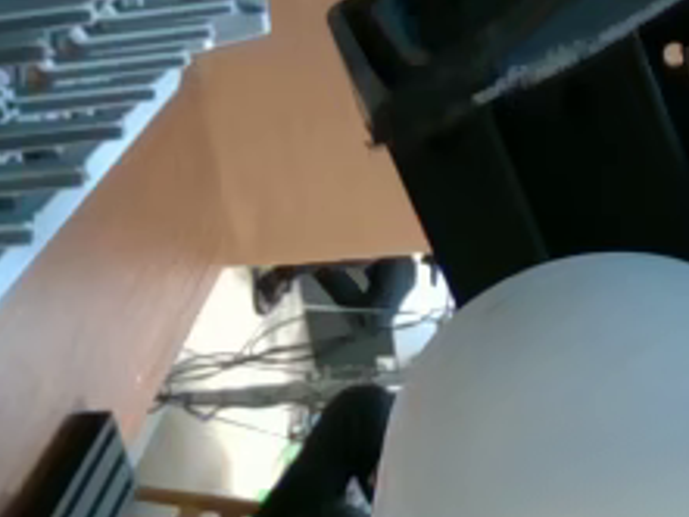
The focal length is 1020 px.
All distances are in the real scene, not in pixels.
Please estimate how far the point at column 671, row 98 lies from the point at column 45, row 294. Best guess: 45.5 centimeters.
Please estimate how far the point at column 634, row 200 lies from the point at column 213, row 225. Best guess: 72.1 centimeters.
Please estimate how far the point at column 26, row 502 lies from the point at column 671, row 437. Best guess: 51.8 centimeters.
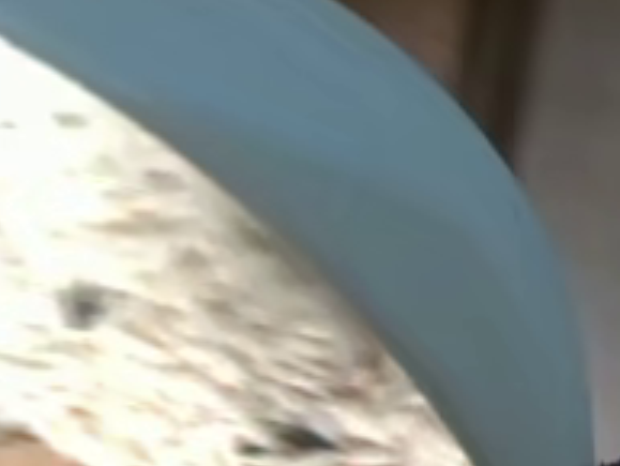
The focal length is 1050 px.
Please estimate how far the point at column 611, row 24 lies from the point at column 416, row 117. Best guess: 13.1 centimeters.
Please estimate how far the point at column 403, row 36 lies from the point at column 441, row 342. Best guess: 15.9 centimeters.
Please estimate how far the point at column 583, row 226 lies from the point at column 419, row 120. Best guess: 14.2 centimeters.
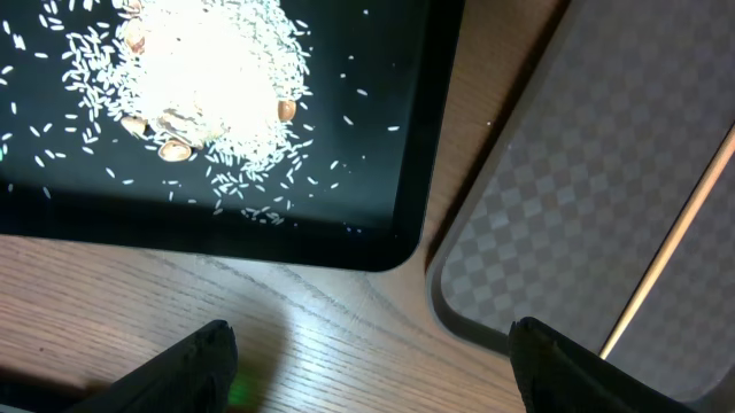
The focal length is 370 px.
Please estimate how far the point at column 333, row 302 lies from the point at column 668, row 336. Best guess: 27.0 centimeters.
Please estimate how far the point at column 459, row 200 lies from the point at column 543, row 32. Best guess: 11.9 centimeters.
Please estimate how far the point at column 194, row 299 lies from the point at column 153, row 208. Best guess: 6.8 centimeters.
